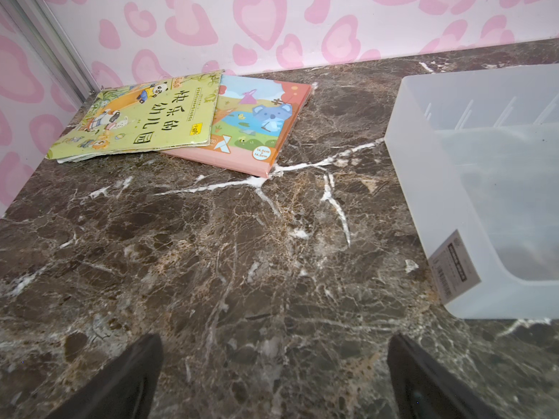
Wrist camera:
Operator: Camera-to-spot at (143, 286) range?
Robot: 7.0 inches.
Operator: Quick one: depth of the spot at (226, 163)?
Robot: 9.3 inches.
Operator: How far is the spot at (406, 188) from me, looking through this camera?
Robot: 7.9 inches.
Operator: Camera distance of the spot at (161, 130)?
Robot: 10.4 inches.
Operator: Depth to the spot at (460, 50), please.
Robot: 13.3 inches.
